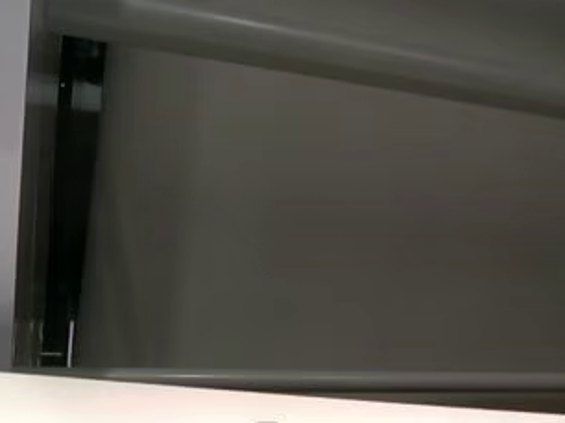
Give me the range from the camera to the spot at (545,217). Answer: 99.1 centimetres.
Give me the range from the camera to the spot at (462,246). Answer: 97.7 centimetres.
Give me the range from the camera to the spot at (484,355). Answer: 103.7 centimetres.
Give me the range from the camera to the spot at (91,54). Answer: 86.3 centimetres.
Give me the range from the camera to the spot at (242,174). Answer: 89.4 centimetres.
Give me the range from the camera to the spot at (104,89). Answer: 87.8 centimetres.
Calculate the distance from the spot at (545,217) to the spot at (91,54). Answer: 62.7 centimetres.
What distance is the spot at (324,285) from the camera at? Answer: 95.3 centimetres.
